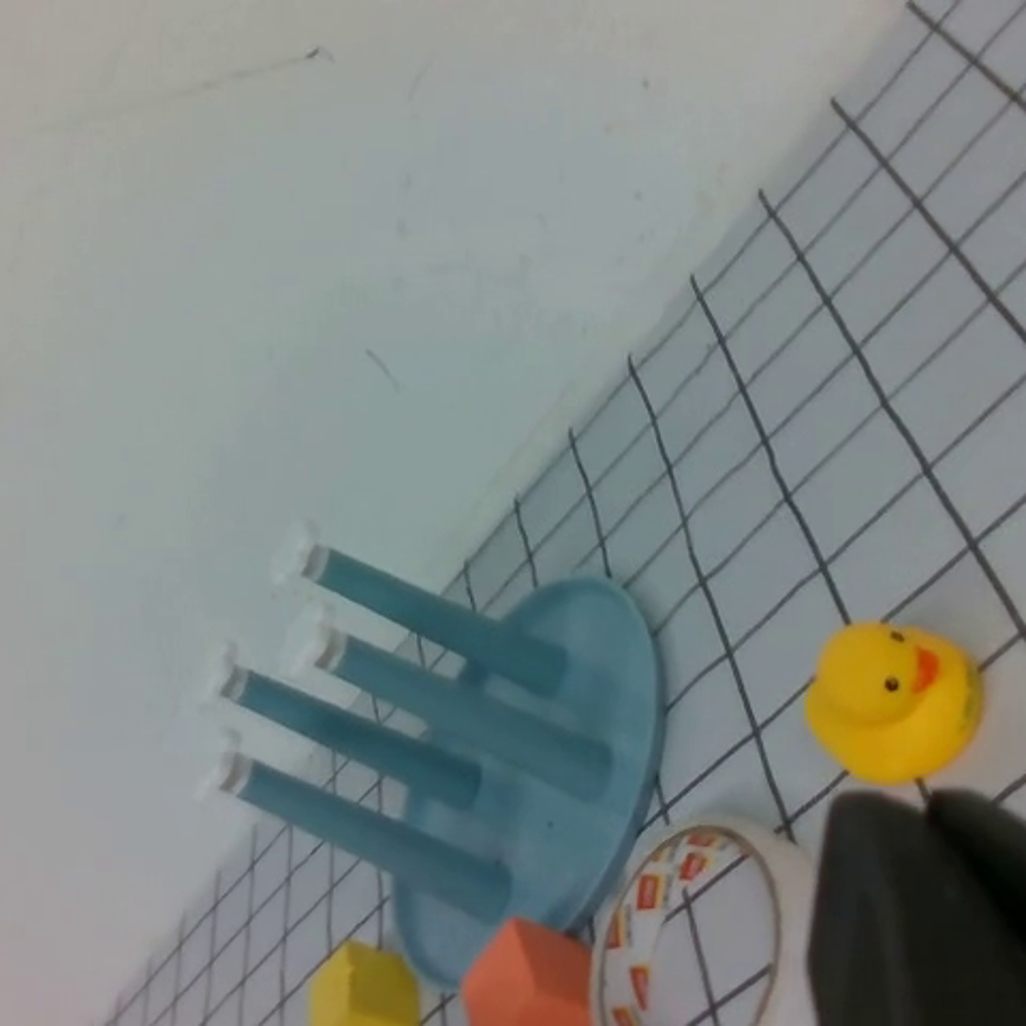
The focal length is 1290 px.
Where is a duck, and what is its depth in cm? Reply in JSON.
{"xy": [894, 695], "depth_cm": 33.3}
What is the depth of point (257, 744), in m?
0.70
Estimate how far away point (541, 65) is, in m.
0.52
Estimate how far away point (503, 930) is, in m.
0.43
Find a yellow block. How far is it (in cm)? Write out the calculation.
Position in the image: (362, 984)
Endpoints: (311, 983), (415, 983)
Apparent size = 415 − 311 = 104 px
Real size ≈ 4.3 cm
Depth = focal length × real size ÷ apparent size = 1290 × 4.3 ÷ 104 = 53.3 cm
